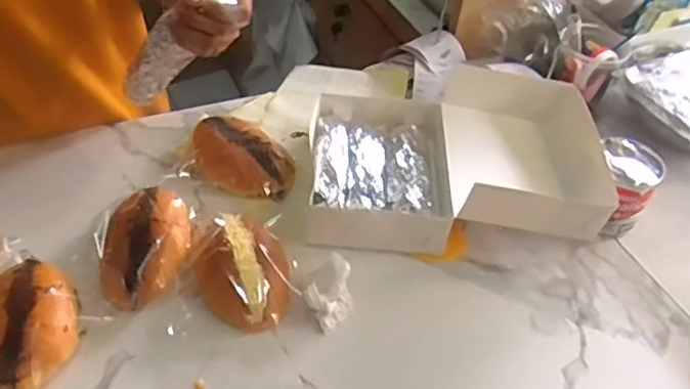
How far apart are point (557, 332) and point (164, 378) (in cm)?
36.2

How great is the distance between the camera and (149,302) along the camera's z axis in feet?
1.924

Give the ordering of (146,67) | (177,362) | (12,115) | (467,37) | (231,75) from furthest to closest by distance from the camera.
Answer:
(231,75) > (467,37) > (12,115) > (146,67) > (177,362)

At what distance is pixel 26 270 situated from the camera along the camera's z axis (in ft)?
1.859

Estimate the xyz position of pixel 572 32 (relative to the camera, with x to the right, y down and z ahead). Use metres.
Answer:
(0.279, -0.199, 0.787)

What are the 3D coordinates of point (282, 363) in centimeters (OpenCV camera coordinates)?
(-5.5, 14.9, 56.4)

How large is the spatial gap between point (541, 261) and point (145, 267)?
394 millimetres

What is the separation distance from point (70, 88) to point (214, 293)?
302mm

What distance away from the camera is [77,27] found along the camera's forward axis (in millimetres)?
680

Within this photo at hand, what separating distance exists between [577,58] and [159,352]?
0.604 m

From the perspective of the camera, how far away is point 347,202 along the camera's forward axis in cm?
66.1

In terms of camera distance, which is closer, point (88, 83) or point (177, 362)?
point (177, 362)

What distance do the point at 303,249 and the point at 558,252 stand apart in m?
0.271

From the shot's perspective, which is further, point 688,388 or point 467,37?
point 467,37

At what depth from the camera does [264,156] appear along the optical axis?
70.1 centimetres

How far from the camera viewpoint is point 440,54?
2.829ft

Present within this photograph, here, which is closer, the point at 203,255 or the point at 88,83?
the point at 203,255

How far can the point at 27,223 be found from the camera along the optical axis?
2.122 feet

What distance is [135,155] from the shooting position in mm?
738

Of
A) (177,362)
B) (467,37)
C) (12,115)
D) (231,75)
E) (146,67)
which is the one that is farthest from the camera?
(231,75)

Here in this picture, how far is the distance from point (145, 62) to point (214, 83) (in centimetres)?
163.9

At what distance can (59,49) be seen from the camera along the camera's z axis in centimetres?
67.7

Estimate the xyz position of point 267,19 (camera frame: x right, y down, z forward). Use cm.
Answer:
(-17.7, -39.9, 146.6)
